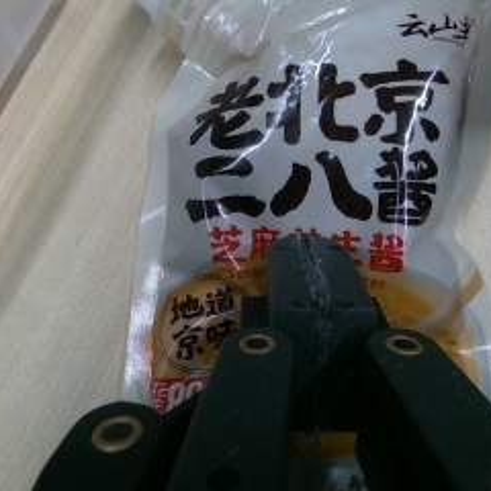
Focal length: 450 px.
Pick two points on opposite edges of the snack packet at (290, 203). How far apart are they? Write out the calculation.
True size ≈ 8.7 cm
Edges: (147, 200), (459, 208)
Size in the image = √((459 - 147)² + (208 - 200)²) = 312 px
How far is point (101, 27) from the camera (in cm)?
13.9
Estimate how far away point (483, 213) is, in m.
0.122
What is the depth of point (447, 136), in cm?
9.8
